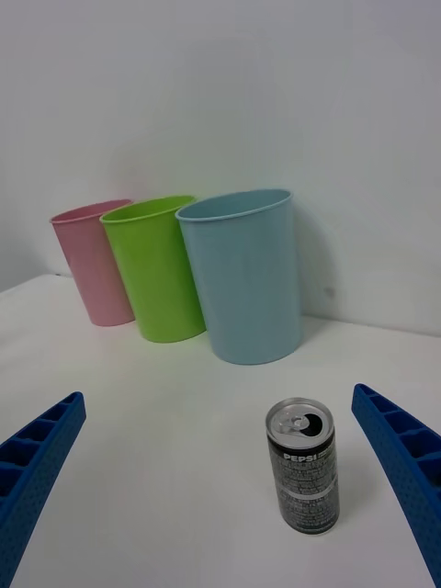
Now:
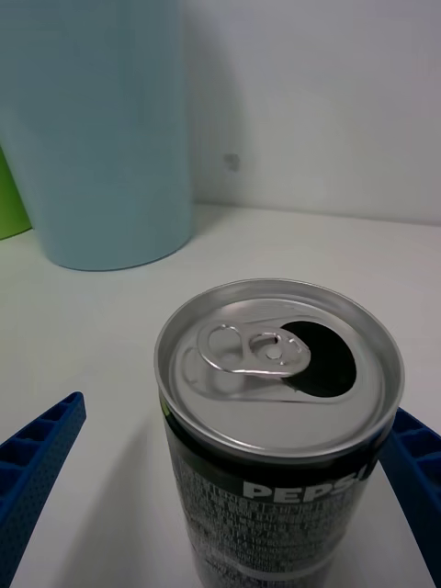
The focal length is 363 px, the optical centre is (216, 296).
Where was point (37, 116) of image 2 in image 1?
[219, 290]
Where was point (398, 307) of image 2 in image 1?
[421, 405]
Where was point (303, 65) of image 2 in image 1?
[372, 242]
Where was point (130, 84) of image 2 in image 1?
[265, 274]
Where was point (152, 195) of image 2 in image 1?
[275, 324]
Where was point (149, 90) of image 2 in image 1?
[274, 275]
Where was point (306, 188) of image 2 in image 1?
[381, 311]
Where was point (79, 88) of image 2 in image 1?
[240, 279]
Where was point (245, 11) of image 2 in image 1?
[334, 214]
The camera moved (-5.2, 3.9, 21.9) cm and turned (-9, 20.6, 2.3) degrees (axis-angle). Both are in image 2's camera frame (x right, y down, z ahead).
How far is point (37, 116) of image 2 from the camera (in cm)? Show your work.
In image 1: (219, 290)
Lens distortion: small
Without the rotation = (219, 290) rotated by (9, -20.6, -2.3) degrees = (80, 232)
Shift in y = 232 - 116 = 116 px
Pixels from centre = 232 - 296 = -64 px
Depth = (focal length * move down - pixels from centre * move ahead) / shift = (363 * 3.9 - (-64) * 21.9) / 116 = (1415.7 - (-1401.6)) / 116 = 2817.3 / 116 = 24.3 cm
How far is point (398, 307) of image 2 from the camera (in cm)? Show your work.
In image 1: (421, 405)
Lens distortion: small
Without the rotation = (421, 405) rotated by (9, -20.6, -2.3) degrees = (271, 331)
Shift in x = 271 - 398 = -127 px
Pixels from centre = 271 - 216 = 55 px
Depth = (focal length * move right - pixels from centre * move ahead) / shift = (363 * (-5.2) - 55 * 21.9) / (-127) = (-1887.6 - 1204.5) / (-127) = -3092.1 / (-127) = 24.3 cm
